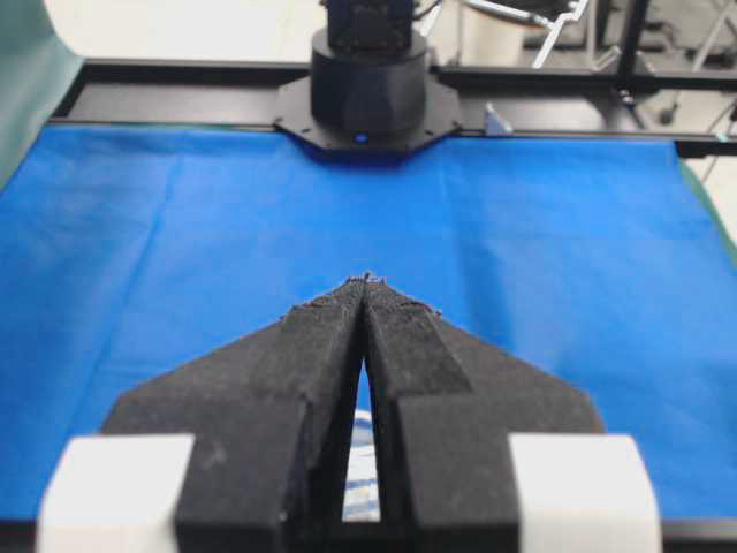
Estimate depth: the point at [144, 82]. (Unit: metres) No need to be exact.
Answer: 0.92 m
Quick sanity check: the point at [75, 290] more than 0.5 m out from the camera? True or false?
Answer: true
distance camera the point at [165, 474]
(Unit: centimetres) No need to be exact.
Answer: 8 cm
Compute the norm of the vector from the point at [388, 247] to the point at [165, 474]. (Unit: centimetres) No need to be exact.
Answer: 59 cm
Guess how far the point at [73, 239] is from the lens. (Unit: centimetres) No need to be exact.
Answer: 67 cm
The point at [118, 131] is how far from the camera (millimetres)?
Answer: 796 mm
